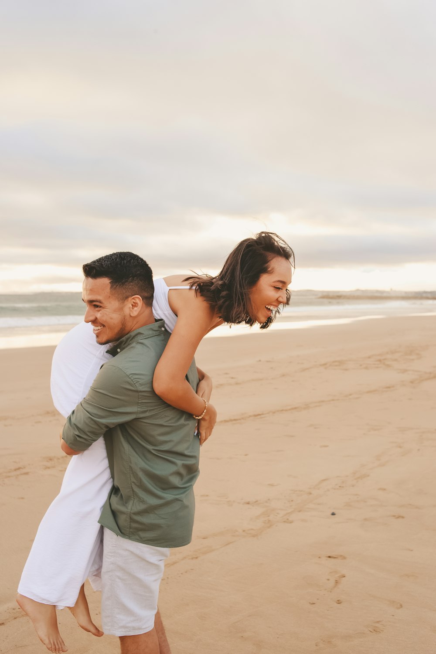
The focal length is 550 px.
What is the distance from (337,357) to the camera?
499 inches

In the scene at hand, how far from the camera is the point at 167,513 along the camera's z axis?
6.60 feet

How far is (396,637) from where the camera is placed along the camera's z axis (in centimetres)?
284

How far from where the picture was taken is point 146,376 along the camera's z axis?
1.91 metres

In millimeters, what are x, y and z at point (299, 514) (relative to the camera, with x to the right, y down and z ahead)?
(646, 1479, 4352)

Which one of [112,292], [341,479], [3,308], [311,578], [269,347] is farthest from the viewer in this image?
[3,308]

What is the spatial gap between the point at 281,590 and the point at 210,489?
1.70 metres

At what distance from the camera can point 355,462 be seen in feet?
18.2

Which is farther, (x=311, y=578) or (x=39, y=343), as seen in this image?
(x=39, y=343)

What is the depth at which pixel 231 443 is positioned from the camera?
20.7ft

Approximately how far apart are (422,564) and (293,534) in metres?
0.90

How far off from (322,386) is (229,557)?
6037mm

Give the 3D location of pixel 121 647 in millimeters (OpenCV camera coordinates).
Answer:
(-372, 1241, 2131)

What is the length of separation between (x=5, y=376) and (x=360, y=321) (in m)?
17.4

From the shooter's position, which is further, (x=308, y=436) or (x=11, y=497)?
(x=308, y=436)

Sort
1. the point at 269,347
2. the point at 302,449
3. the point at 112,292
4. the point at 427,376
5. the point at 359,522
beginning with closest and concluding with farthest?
the point at 112,292 → the point at 359,522 → the point at 302,449 → the point at 427,376 → the point at 269,347

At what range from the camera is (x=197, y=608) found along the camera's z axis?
3.16 m

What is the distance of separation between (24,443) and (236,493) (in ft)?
8.85

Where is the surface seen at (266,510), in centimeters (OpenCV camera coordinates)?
(39, 148, 445)

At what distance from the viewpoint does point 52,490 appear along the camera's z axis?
15.8ft

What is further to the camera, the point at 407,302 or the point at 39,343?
the point at 407,302

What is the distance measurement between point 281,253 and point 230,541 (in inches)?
91.7

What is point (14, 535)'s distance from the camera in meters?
3.97
